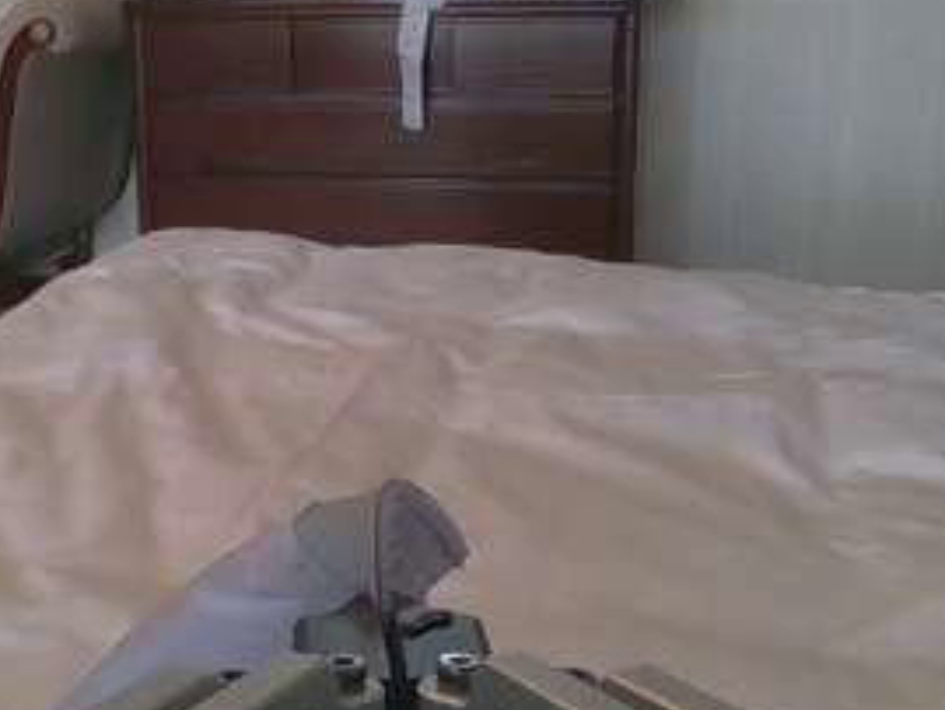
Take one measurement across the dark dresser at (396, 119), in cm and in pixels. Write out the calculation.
Actual size ≈ 113.8 cm
Edge pixels: (141, 111), (634, 128)
Size in pixels = √((634 - 141)² + (128 - 111)²) = 493 px
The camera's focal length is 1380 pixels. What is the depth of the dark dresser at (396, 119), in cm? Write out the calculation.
Depth = focal length × actual size / size in pixels = 1380 × 113.8 / 493 = 318.5 cm
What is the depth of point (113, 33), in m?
3.21
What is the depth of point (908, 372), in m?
1.21
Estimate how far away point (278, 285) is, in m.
1.52
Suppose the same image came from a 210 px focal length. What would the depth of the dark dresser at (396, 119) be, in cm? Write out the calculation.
Depth = focal length × actual size / size in pixels = 210 × 113.8 / 493 = 48.5 cm
